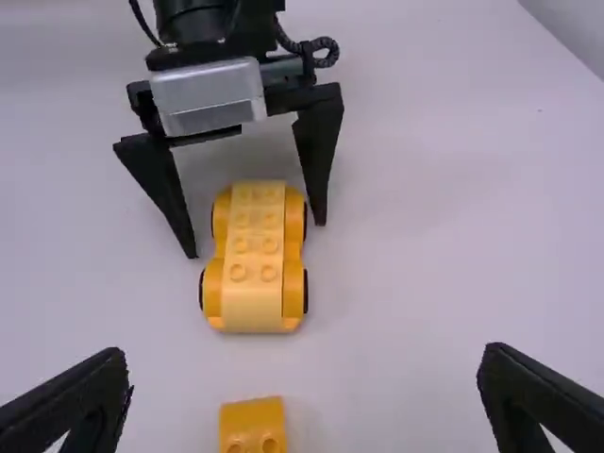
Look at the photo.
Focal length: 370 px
> does the gripper need to shift right to line up with the yellow block
A: No
B: Yes
A
> camera view, up or down, to get the fingers pointed at the yellow block
A: down
B: up
A
> Distance the end effector must still advance to draw even with the yellow block?
A: 12 mm
B: 48 mm
C: 24 mm
B
